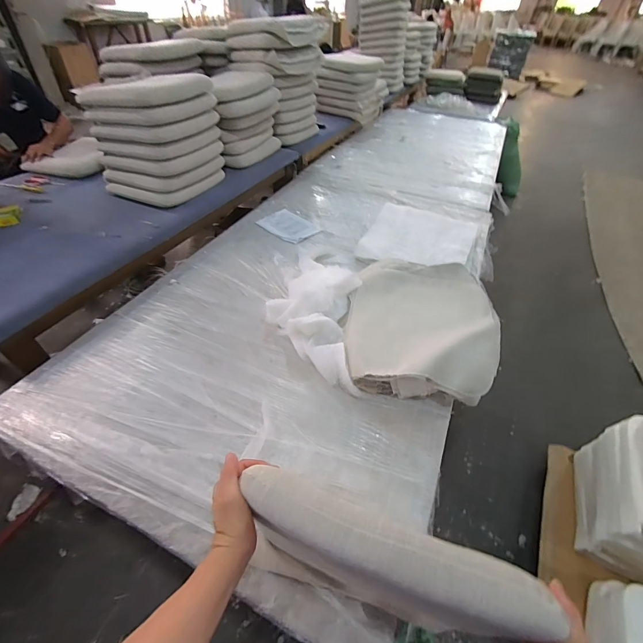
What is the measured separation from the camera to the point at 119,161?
1.516 meters

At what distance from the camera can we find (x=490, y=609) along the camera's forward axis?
14.50 inches

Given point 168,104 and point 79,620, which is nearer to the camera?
point 79,620

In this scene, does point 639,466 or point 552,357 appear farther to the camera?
point 552,357

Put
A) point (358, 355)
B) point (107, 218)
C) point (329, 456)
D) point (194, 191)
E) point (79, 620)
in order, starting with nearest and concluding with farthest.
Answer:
1. point (329, 456)
2. point (358, 355)
3. point (79, 620)
4. point (107, 218)
5. point (194, 191)

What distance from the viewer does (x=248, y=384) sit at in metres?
1.030

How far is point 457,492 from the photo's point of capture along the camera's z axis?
1415 millimetres

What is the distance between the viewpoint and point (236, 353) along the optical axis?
1119 mm

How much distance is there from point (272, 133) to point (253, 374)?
1.559 metres

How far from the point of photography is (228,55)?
77.46 inches

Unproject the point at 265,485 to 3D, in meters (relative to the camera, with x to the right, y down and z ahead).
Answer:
(-0.076, 0.221, 0.446)

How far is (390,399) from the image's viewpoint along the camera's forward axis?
1011 millimetres

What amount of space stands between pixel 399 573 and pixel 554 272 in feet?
8.196

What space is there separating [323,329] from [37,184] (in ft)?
5.351

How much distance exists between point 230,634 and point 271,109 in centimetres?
233.0

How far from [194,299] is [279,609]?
3.381ft

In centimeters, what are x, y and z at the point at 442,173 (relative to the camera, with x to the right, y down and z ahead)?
(81.7, -100.0, 223.1)

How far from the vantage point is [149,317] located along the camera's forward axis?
123.4cm

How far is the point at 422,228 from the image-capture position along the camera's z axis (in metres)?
1.701

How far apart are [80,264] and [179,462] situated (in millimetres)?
825

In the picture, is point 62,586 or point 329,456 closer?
point 329,456

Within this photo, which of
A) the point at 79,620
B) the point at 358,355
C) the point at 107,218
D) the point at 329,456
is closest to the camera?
the point at 329,456

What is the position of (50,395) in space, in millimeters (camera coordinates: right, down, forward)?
(-808, 222, 985)
